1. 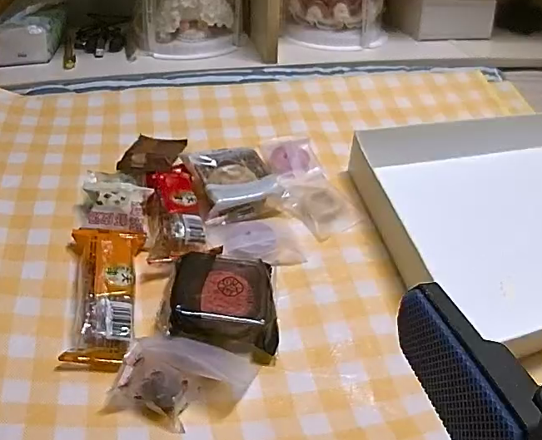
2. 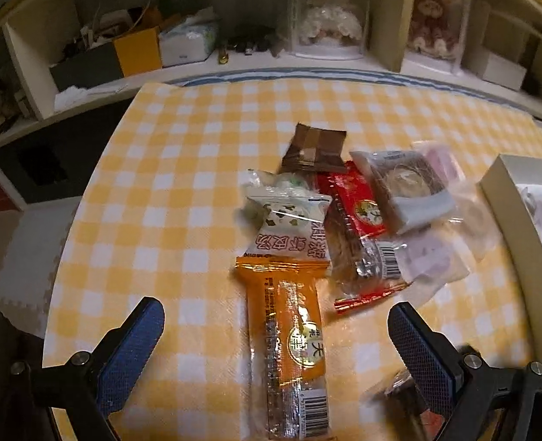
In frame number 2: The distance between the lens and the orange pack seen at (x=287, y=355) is 15 centimetres.
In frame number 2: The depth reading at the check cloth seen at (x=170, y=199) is 24 centimetres.
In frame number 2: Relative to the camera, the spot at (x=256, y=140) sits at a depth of 29 centimetres.
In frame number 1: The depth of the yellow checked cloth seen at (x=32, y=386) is 34 centimetres.
